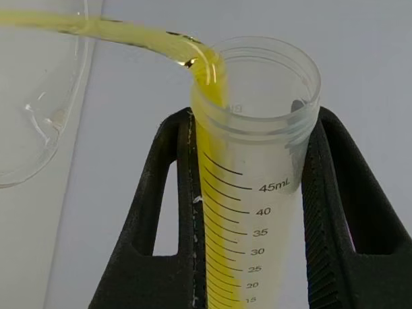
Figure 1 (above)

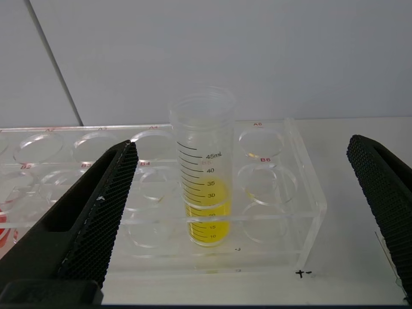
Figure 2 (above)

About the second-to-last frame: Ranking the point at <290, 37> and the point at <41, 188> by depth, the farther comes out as the point at <290, 37>.
